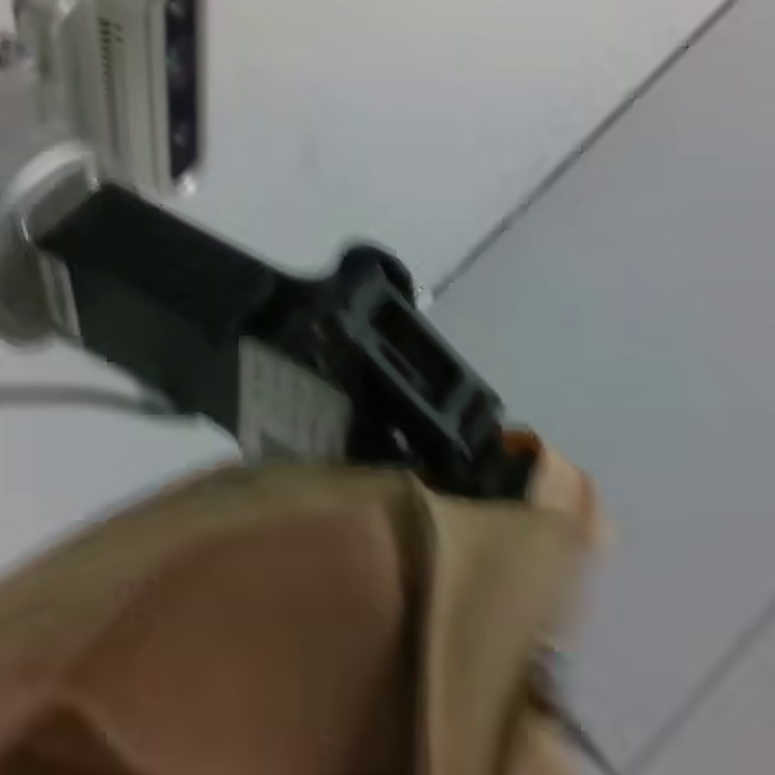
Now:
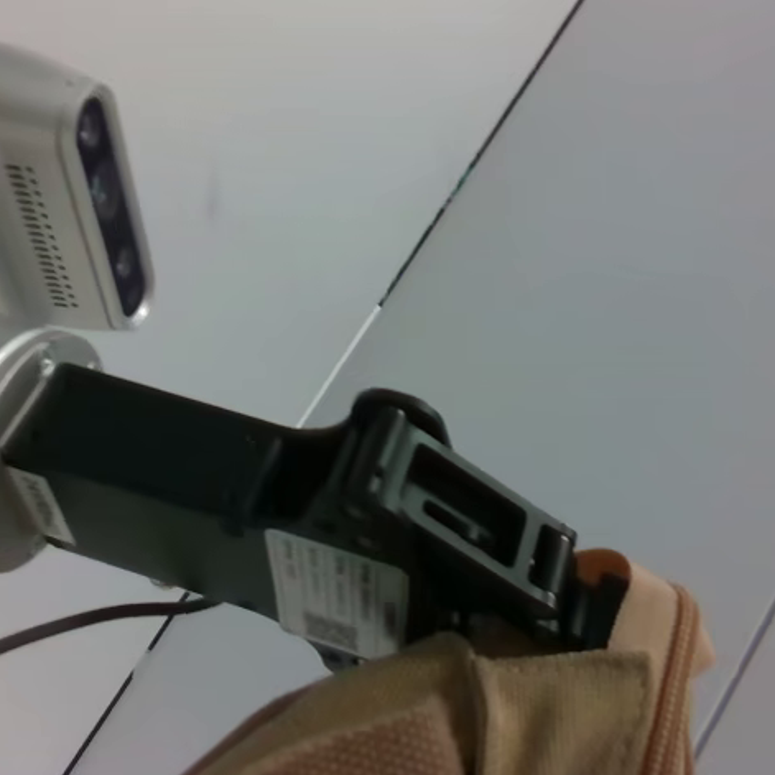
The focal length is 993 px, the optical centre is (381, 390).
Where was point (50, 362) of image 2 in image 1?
[96, 181]
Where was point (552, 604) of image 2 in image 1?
moved
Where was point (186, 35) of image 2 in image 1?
out of view
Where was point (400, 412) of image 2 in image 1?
moved
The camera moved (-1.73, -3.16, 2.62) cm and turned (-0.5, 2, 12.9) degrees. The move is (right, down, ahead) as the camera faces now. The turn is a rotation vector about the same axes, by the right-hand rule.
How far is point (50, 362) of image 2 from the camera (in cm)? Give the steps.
Match in image 1: (96, 181)
Lens distortion: small
Corrected for the turn = (96, 181) rotated by (0.5, -2, -12.9) degrees = (17, 243)
Parallax in y = 243 − 362 = -119 px
Pixels from centre = 243 − 390 = -147 px
Depth = (focal length × move down − pixels from centre × move ahead) ÷ parallax = (993 × (-3.16) − (-147) × 2.62) ÷ (-119) = (-3137.88 − (-385.14)) ÷ (-119) = -2752.74 ÷ (-119) = 23.1 cm
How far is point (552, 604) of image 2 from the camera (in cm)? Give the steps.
Match in image 1: it moved, so can't triangulate
Estimated depth ≈ 19.5 cm
